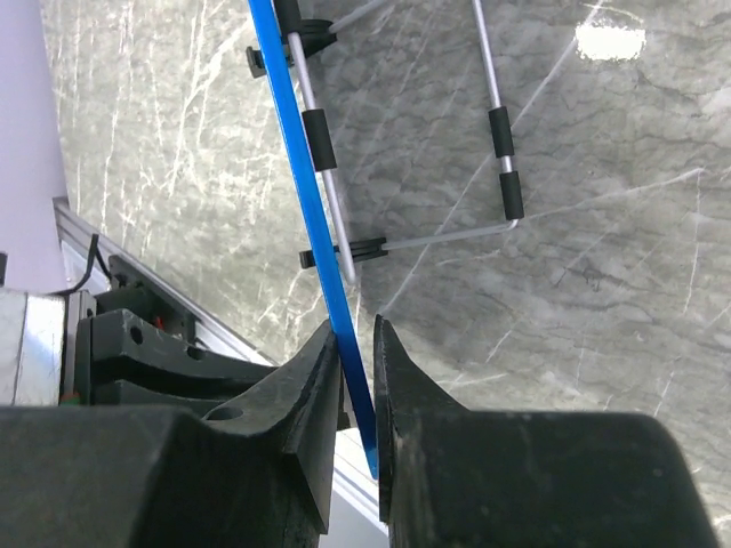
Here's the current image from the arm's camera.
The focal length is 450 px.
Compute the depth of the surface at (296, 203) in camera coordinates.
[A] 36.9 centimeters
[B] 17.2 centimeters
[A]
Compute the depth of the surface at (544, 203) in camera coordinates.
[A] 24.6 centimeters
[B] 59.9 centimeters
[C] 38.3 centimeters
[A]
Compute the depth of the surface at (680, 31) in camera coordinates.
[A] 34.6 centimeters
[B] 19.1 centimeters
[B]
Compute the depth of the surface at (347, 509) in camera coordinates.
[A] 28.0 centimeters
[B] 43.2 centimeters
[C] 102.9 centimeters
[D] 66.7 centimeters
[B]
